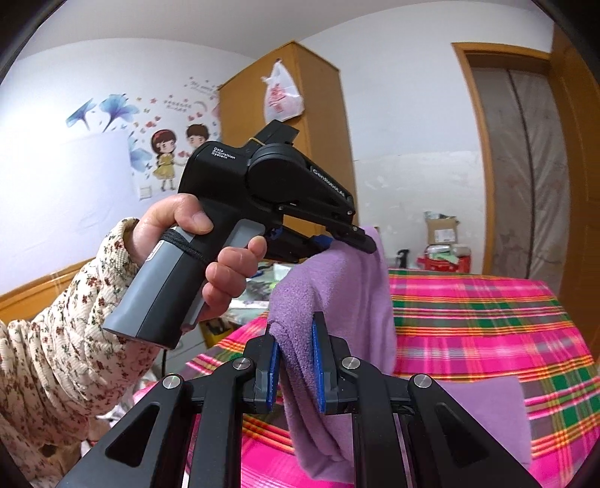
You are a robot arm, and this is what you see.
(1) Tell me: the spot at column 204, row 133 or the spot at column 222, row 359, which is nearer the camera?
Solution: the spot at column 222, row 359
(2) Tell me: the spot at column 400, row 388 or the spot at column 185, row 130, which is nearer the camera?
Solution: the spot at column 400, row 388
(3) Is the spot at column 375, row 113 in excess of 3.3 metres from the lens? (Y/N)
Solution: N
(4) Find the depth of the spot at column 338, row 113. Give it in meters.
Solution: 1.40 metres
(5) How far is the spot at column 362, row 79 from me, looking through this camera (meters)?
Solution: 1.34 metres
(6) Distance, the spot at column 338, row 113 to the spot at column 362, row 79 (meters)?
Solution: 0.40 metres
(7) what is distance between the spot at column 185, row 130 and the spot at column 204, row 133
Give it in meters.
Solution: 0.17 metres
